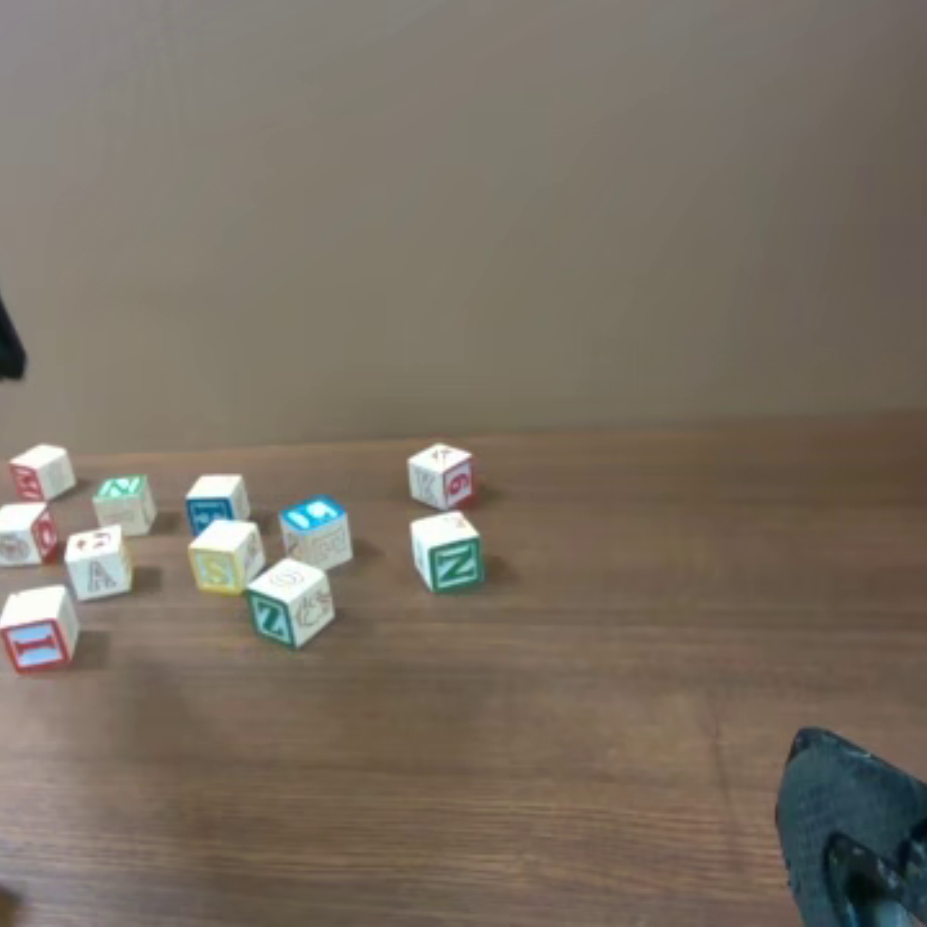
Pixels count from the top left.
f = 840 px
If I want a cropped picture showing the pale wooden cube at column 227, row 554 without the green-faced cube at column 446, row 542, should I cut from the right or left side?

right

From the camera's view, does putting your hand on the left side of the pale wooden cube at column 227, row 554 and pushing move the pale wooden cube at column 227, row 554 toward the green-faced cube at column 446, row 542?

yes

